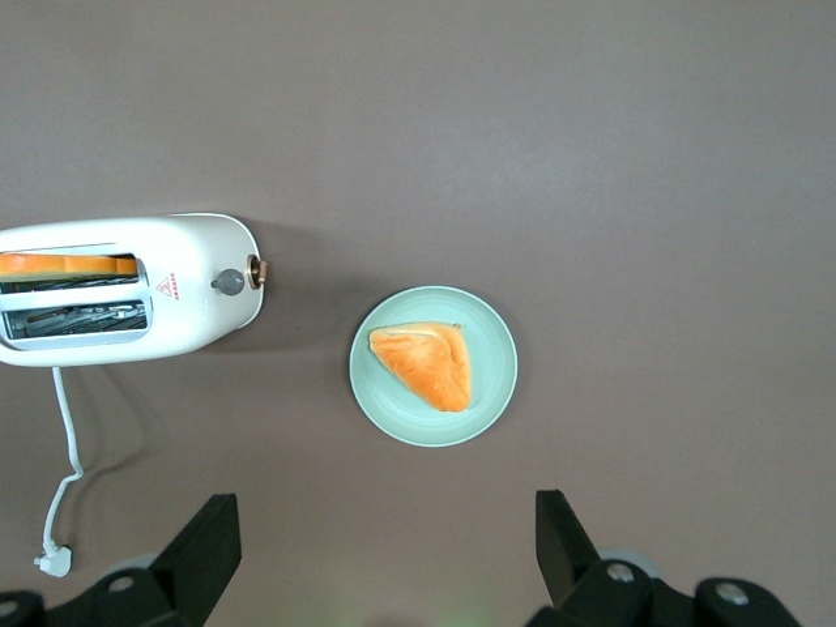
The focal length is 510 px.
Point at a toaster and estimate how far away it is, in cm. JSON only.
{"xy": [192, 290], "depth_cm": 44.2}
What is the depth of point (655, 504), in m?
0.661
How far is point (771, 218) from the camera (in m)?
0.593
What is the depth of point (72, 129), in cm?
56.9
